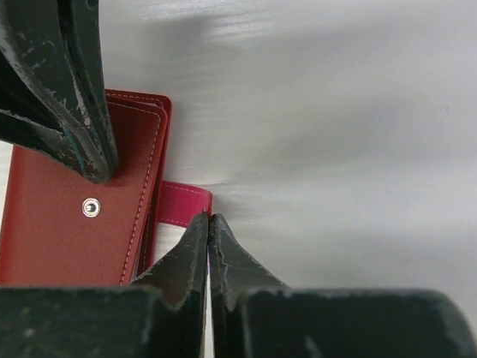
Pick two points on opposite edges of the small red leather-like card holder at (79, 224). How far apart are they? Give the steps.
Actual size ≈ 9.1 cm
Edges: (8, 187), (197, 187)
Size in the image = 197 − 8 = 189 px
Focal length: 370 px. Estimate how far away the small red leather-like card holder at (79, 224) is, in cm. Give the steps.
Distance = focal length × actual size / size in the image = 370 × 9.1 / 189 = 17.8 cm
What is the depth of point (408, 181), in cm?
17.5
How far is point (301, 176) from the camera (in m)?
0.180
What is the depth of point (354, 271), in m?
0.180
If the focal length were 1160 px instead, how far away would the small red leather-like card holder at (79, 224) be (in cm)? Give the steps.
Distance = focal length × actual size / size in the image = 1160 × 9.1 / 189 = 55.9 cm
